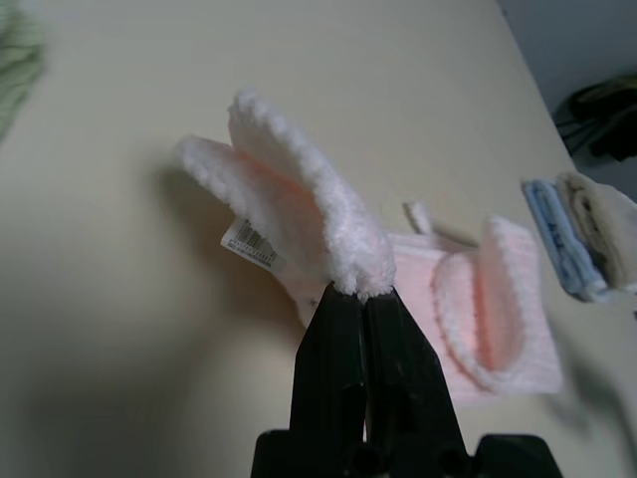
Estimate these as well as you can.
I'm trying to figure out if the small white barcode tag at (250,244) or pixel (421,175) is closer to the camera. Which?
The small white barcode tag at (250,244).
